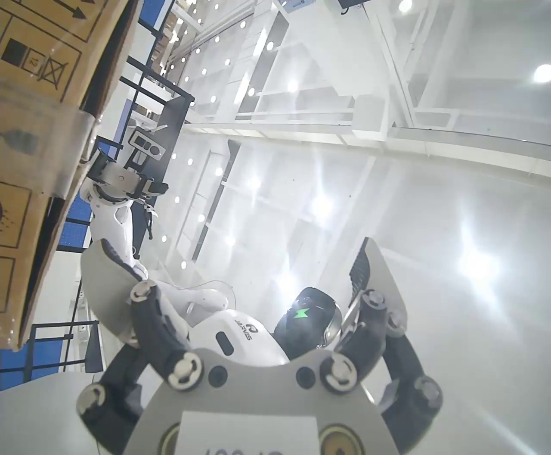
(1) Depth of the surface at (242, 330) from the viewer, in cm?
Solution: 51.1 cm
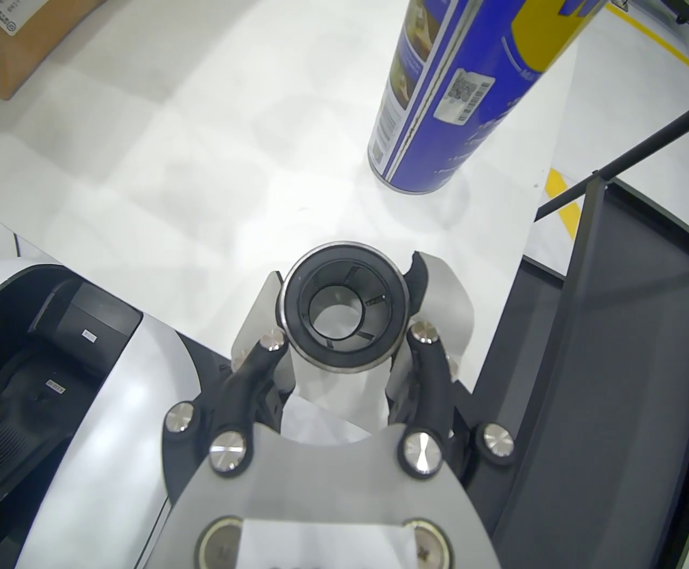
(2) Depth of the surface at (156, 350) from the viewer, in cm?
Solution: 43.4 cm
